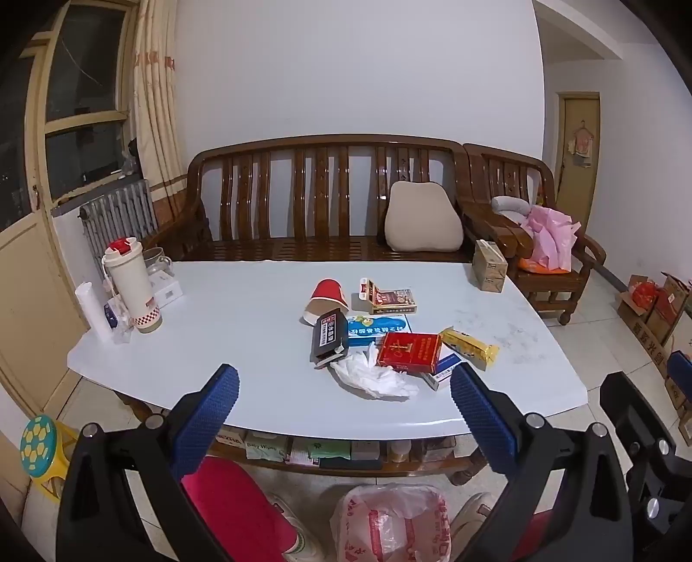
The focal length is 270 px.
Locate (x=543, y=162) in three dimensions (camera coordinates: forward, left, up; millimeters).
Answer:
(1253, -1333, 860)

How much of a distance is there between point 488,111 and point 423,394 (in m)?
1.69

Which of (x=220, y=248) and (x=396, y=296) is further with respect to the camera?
(x=220, y=248)

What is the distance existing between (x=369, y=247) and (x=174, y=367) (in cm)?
111.1

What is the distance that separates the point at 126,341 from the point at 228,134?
1.41 meters

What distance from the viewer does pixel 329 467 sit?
1.757 ft

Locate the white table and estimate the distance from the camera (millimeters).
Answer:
[242,302], 546 millimeters

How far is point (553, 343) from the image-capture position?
15.59 inches

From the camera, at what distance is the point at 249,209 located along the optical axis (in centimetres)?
147.6

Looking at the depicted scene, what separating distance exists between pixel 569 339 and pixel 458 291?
1162 mm

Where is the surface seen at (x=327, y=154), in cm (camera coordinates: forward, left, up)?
(136.4, 9.7, 77.3)

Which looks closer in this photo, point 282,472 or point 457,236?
point 282,472

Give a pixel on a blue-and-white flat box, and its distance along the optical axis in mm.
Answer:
(381, 326), 444 mm

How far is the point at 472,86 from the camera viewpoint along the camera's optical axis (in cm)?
110.3

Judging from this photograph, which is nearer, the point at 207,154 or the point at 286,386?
the point at 286,386

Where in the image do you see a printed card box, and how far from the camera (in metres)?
(389,298), 0.519 metres

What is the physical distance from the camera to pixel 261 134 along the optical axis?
1325mm

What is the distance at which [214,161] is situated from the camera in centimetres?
137.7

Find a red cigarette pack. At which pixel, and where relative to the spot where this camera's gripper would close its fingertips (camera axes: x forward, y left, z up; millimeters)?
(409, 352), offset (237, -94, -55)

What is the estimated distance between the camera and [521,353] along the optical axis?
0.39 m

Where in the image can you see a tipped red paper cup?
(325, 298)

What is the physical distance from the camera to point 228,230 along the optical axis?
1.52 meters

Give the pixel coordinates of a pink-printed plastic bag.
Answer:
(391, 522)
